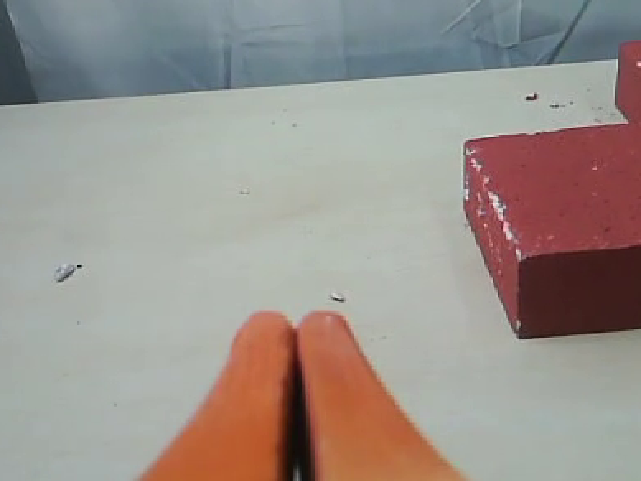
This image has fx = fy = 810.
The red brick seen at (635,223) has a depth from the camera of 40 cm.
The z-distance from the camera to the spot at pixel (544,178) is 44 cm.
The vector from the spot at pixel (104,15) to the red brick seen at (635,223) has a length of 53 cm.
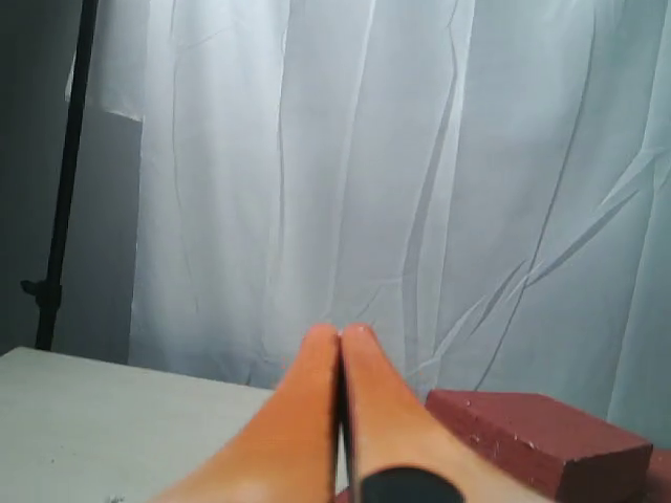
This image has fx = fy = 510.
The dark stand pole seen at (64,198) has a depth from the camera of 75 cm.
The z-distance from the camera to the brick seen at (535,434) is 40 cm.
The vector from the dark stand pole seen at (64,198) to the brick seen at (535,434) has a length of 68 cm.
